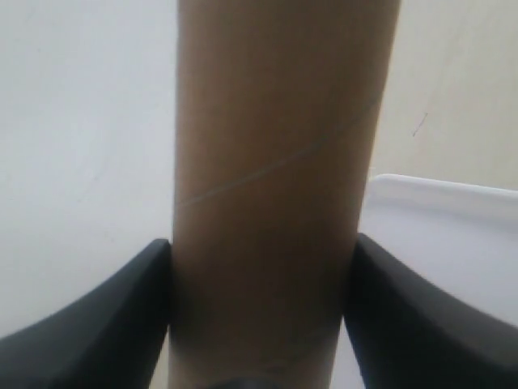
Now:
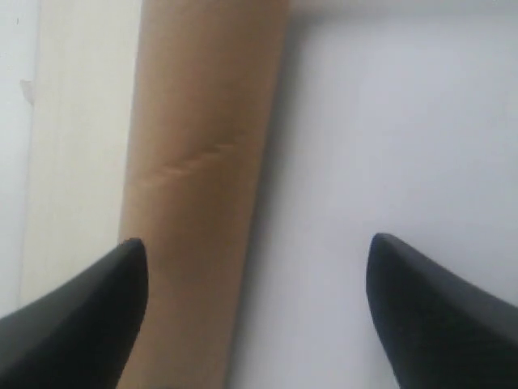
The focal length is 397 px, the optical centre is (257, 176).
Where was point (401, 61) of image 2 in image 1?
out of view
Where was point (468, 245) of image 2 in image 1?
out of view
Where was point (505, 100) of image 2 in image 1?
out of view
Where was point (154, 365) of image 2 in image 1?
out of view
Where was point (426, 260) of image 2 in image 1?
on the gripper
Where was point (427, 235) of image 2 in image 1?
out of view
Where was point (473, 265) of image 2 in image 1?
out of view
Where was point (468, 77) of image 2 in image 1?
out of view
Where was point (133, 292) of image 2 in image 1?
on the gripper
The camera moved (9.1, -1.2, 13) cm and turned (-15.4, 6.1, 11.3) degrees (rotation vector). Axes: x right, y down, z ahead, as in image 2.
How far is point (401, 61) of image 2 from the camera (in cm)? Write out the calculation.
In image 1: out of view, so can't triangulate
Depth by eye ≈ 13.1 cm
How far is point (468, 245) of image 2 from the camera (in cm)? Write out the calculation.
In image 1: out of view, so can't triangulate
Depth by eye ≈ 11.8 cm
